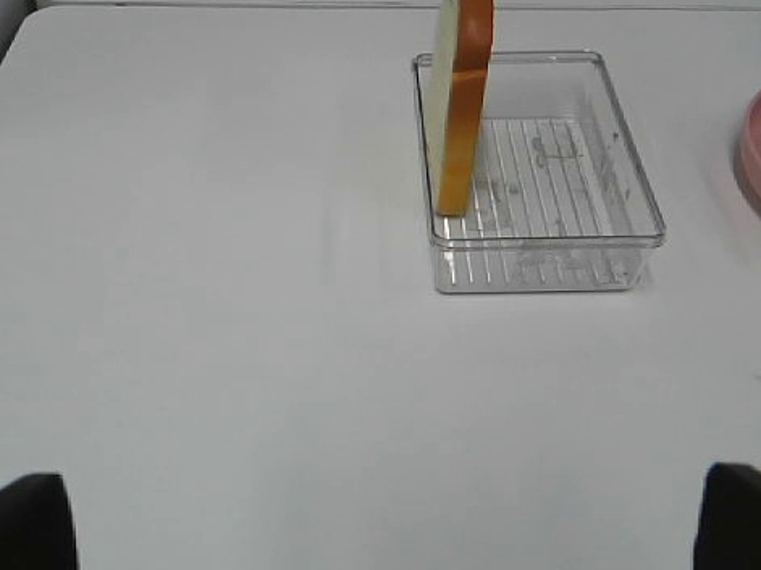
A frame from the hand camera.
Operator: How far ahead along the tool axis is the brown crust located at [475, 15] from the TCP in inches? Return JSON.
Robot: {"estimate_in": 14.4}
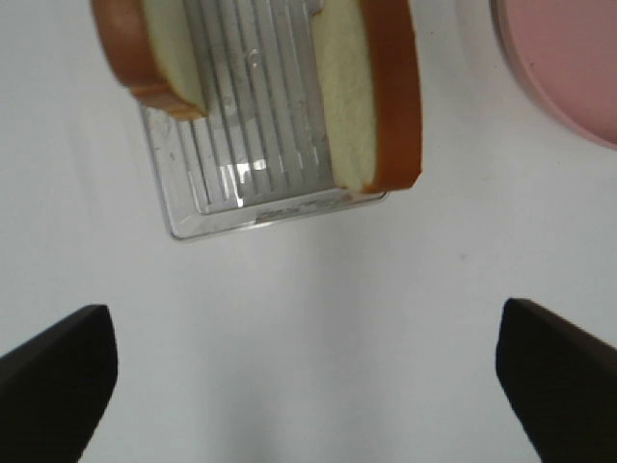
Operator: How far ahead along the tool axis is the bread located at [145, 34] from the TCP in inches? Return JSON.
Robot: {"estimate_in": 4.2}
